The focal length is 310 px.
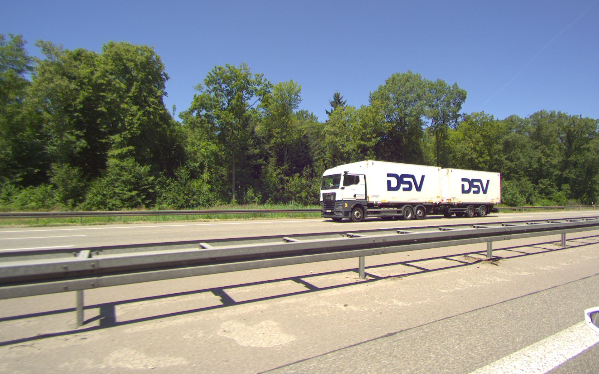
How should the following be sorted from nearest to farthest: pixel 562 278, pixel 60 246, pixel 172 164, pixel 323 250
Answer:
pixel 323 250 → pixel 562 278 → pixel 60 246 → pixel 172 164

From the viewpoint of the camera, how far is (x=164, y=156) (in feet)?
148

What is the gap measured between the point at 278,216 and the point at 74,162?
96.7ft

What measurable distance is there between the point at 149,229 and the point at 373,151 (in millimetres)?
59409

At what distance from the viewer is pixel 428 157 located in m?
73.4

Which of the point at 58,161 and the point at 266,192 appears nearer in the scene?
the point at 58,161

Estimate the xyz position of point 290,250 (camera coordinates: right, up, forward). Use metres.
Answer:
(-0.16, -0.83, 4.32)

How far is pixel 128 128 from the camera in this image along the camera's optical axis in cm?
3387

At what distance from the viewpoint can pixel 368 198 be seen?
20833 millimetres

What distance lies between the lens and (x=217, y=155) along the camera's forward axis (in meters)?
38.8

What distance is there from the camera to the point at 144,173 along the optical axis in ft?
116

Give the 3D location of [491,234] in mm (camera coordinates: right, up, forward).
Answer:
(4196, -964, 6800)

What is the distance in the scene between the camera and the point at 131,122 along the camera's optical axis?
3383 centimetres

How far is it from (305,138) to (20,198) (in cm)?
3907

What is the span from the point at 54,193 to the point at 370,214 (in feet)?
106

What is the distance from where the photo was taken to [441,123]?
60415mm

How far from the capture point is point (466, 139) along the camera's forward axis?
70.2 metres

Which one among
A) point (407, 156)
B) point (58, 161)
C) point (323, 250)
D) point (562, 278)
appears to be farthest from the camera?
point (407, 156)

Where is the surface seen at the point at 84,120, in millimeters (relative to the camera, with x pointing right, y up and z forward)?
(-27130, 8273, 38338)

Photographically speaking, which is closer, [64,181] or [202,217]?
[202,217]

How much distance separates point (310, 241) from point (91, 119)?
154 feet

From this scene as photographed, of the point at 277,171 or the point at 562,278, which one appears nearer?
the point at 562,278

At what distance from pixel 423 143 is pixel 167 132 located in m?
58.1
